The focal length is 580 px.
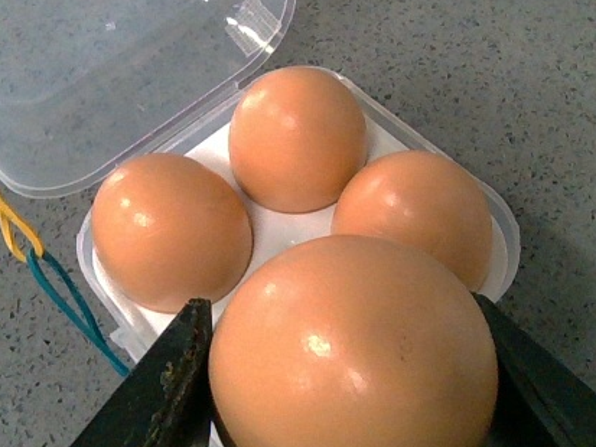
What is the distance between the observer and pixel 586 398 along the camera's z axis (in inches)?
2.97

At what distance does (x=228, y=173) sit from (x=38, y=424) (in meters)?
0.10

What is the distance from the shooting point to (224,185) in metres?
0.15

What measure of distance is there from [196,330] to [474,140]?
163 millimetres

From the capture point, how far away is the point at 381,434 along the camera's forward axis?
7.5cm

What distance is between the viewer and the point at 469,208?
143 mm

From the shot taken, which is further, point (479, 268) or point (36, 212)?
point (36, 212)

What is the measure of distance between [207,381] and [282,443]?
15 mm

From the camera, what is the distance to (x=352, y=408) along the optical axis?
0.248 ft

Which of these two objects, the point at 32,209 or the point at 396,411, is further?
the point at 32,209

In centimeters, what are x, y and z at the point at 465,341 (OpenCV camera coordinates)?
(2.3, 1.6, 7.9)

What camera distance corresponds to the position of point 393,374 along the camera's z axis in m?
0.08

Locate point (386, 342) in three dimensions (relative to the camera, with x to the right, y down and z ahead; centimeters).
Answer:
(1.2, 1.6, 7.7)

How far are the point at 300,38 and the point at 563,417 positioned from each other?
8.37 inches

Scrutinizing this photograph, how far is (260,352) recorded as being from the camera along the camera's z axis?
81 millimetres

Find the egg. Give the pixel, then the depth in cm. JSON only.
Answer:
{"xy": [352, 374], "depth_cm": 7.6}

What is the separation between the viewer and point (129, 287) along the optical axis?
0.15m

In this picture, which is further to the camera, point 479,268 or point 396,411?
point 479,268
